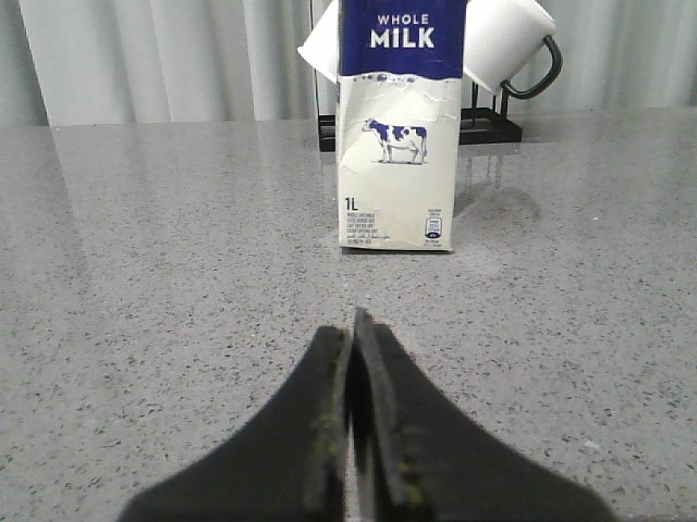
**gap between jaw tips and the milk near x=398, y=132?**
22.1 cm.

